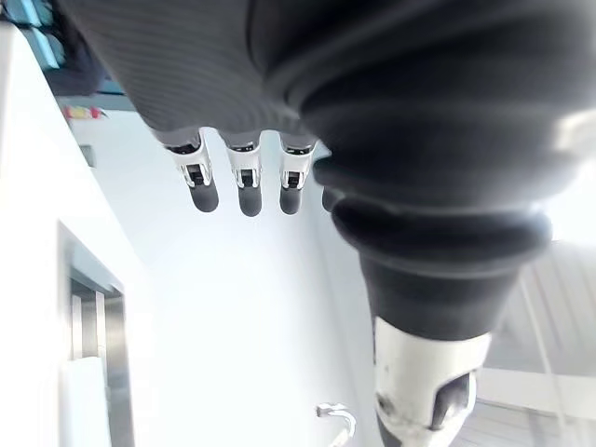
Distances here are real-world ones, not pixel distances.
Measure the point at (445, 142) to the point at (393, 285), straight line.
1.3 in
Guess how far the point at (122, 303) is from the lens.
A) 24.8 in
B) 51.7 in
A) 24.8 in
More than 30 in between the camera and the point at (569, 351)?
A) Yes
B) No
A) Yes
